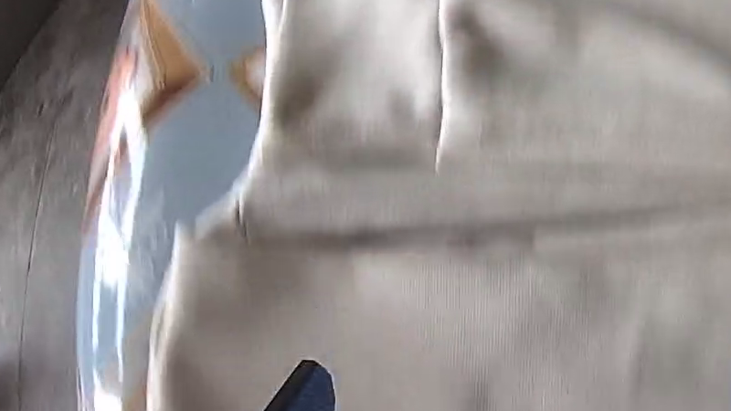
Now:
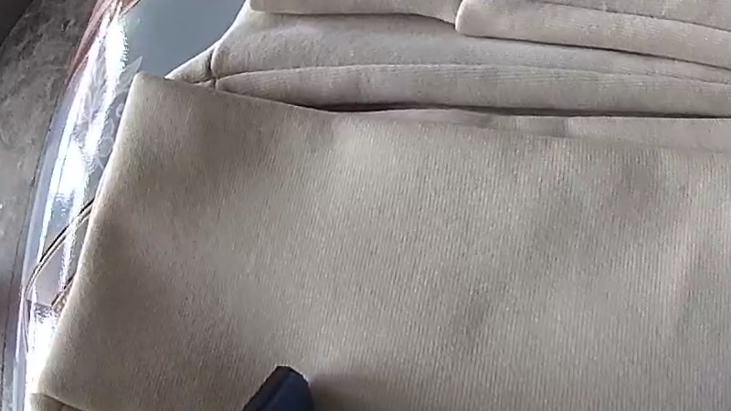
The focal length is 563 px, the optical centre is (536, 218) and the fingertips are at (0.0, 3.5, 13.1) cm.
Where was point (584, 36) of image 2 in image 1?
[541, 161]
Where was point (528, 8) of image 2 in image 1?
[493, 146]
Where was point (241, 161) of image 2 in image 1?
[279, 298]
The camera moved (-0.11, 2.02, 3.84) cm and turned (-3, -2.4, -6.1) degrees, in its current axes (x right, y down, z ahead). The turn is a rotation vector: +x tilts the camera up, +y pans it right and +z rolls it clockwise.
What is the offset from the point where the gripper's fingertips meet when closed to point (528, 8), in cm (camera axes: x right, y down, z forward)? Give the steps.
In image 1: (493, 146)
Lens distortion: too large to triangulate
Estimated depth: about 13.6 cm
Right of the camera: about -0.2 cm
Down from the camera: about -5.3 cm
From the fingertips = (right, down, depth) - fingertips = (-0.2, -5.3, 13.6) - (0.0, 3.5, 13.1) = (-0.2, -8.8, 0.5) cm
Between the fingers? no
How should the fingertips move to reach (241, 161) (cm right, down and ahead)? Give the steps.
In image 1: (279, 298)
Lens distortion: too large to triangulate
Estimated depth: about 12.1 cm
Right of the camera: about -7.1 cm
Down from the camera: about -1.4 cm
From the fingertips = (right, down, depth) - fingertips = (-7.1, -1.4, 12.1) - (0.0, 3.5, 13.1) = (-7.1, -4.9, -1.0) cm
Between the fingers? no
